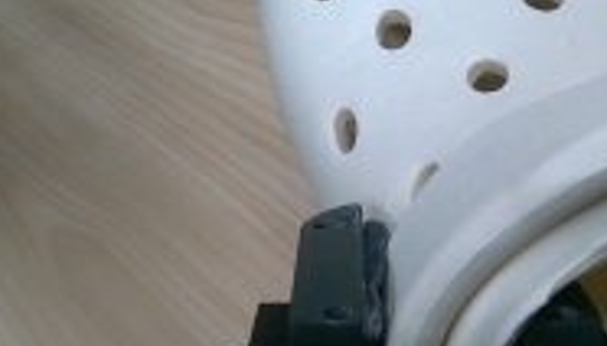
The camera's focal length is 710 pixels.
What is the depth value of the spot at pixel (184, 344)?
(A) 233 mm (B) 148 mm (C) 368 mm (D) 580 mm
A
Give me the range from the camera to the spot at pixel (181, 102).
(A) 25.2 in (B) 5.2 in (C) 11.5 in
C
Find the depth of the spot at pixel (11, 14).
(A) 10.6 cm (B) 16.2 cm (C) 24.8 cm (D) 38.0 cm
D
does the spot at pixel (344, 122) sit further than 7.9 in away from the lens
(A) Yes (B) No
B
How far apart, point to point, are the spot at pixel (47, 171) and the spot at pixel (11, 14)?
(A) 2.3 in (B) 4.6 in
B
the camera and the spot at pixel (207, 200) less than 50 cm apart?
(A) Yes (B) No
A
